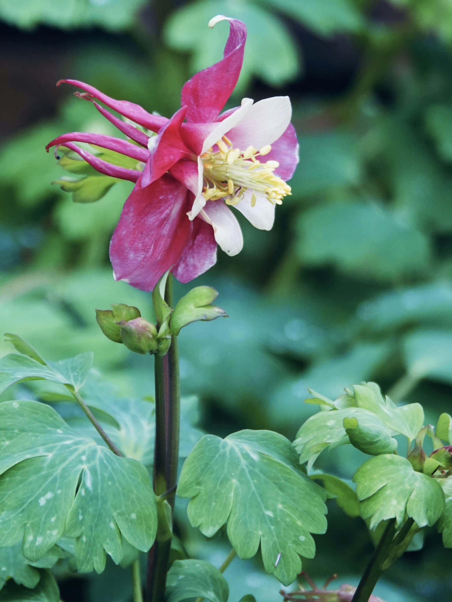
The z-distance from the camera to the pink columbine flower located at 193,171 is 221 millimetres.
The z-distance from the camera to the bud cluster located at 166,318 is 212 millimetres.
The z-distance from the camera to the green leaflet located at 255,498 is 212 millimetres.
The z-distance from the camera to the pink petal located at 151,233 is 219 millimetres.
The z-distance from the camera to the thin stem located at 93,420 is 224 millimetres.
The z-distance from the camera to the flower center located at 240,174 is 228 millimetres.
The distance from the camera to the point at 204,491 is 212 millimetres.
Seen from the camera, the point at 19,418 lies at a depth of 218 millimetres.
